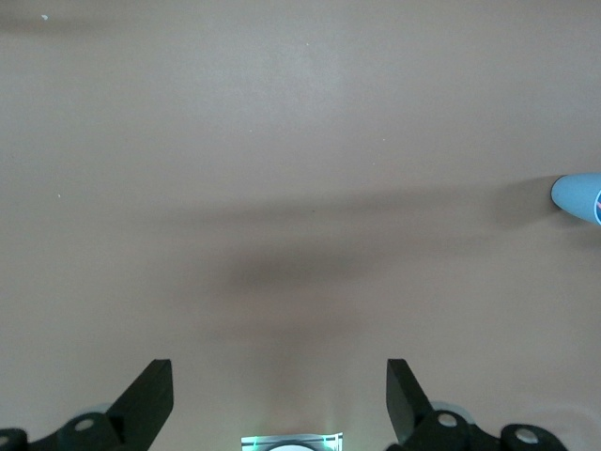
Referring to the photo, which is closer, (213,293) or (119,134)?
(119,134)

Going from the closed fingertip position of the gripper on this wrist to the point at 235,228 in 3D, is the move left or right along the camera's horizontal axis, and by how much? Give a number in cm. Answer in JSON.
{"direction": "left", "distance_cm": 9.7}

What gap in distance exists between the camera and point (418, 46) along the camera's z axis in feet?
1.666

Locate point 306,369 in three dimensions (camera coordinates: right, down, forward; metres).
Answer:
(0.006, 0.254, 0.658)

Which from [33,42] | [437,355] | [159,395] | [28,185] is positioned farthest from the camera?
[437,355]

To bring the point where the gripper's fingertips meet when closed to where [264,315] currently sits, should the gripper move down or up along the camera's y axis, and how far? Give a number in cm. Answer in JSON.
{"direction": "down", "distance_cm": 8.4}

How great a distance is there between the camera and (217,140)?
0.534 meters

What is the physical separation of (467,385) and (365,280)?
30.4 centimetres

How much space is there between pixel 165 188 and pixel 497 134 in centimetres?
51.0

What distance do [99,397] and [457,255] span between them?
0.685m

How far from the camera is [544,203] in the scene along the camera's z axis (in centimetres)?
58.5

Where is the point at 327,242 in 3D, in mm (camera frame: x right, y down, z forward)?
(38, 21, 589)

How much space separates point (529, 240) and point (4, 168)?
828 mm

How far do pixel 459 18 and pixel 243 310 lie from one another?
547mm

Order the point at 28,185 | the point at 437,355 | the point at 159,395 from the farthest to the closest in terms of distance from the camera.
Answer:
the point at 437,355 > the point at 28,185 > the point at 159,395

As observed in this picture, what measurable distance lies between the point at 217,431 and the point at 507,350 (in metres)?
0.566

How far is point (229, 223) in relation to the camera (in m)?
0.572

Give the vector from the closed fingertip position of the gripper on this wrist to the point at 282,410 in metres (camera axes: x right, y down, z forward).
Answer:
(-0.030, 0.278, 0.519)

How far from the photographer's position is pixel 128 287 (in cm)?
59.7

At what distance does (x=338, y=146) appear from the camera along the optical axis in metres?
0.544

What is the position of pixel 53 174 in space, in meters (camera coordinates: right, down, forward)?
(-0.372, -0.082, 0.538)

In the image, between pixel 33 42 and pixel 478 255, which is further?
pixel 478 255

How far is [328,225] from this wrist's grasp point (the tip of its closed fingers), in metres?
0.424

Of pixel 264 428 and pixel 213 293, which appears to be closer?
pixel 213 293

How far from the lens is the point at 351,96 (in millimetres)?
524

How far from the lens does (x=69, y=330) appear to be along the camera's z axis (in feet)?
2.020

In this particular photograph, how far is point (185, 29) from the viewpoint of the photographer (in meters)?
0.489
